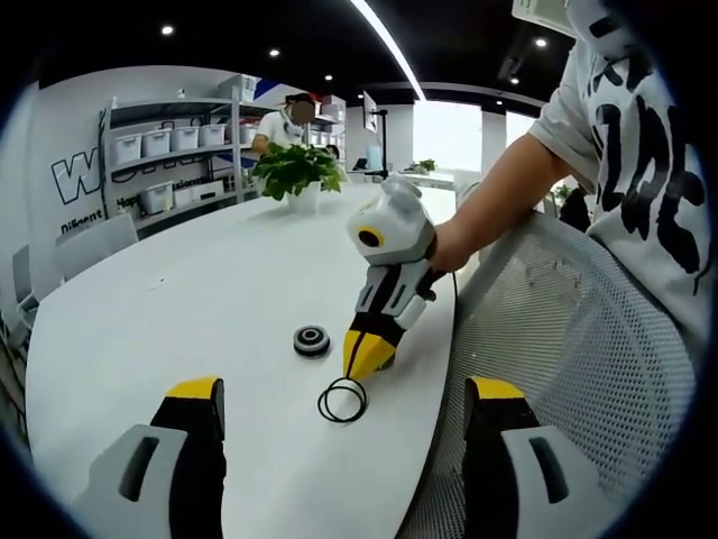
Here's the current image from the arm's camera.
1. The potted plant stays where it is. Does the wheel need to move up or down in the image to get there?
up
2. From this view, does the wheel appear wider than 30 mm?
Yes.
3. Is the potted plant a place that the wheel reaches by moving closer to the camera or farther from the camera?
farther
